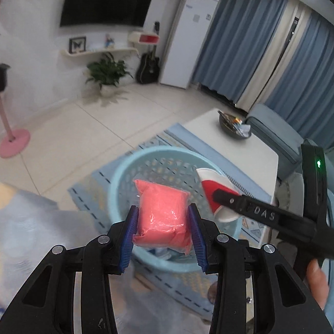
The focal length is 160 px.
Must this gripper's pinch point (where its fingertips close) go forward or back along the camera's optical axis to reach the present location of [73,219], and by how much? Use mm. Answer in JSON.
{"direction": "forward", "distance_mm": 29}

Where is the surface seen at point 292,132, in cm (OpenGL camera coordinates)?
(169.9, 47.1, -159.7)

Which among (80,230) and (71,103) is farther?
(71,103)

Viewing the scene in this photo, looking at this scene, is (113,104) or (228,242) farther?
(113,104)

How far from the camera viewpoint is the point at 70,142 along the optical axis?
109.3 cm

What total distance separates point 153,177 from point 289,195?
50.87 inches

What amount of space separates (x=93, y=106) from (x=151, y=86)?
3.379ft

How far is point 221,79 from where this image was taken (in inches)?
85.53

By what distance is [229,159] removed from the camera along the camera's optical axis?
809mm

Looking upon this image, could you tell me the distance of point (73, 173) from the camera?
943 millimetres

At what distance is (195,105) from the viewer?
82.76 inches

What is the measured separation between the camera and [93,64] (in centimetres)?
129.9

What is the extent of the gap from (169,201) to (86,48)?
179.3 centimetres

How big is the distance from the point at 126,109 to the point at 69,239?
163.3cm

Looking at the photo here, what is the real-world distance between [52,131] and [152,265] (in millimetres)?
1415

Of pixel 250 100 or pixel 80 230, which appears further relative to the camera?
pixel 250 100

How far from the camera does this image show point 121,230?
0.087m

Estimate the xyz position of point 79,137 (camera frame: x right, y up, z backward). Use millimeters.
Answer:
(-725, 249, -1151)

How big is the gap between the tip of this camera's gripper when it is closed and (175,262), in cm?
13.2

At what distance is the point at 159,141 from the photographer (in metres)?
0.753

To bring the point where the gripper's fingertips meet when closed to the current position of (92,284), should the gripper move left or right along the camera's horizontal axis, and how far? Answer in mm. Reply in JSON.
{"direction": "left", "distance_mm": 27}

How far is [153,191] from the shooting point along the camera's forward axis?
125 mm

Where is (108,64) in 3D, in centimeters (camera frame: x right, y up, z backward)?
(-61.9, 109.2, -134.8)

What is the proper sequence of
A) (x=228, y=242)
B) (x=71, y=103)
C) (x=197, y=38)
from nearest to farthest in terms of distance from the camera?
(x=228, y=242), (x=71, y=103), (x=197, y=38)

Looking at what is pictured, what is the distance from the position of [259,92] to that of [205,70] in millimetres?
964

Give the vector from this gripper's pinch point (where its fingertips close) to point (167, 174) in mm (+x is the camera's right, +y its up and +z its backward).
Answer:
(3, 19, -272)

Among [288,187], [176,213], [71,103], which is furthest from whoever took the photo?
[71,103]
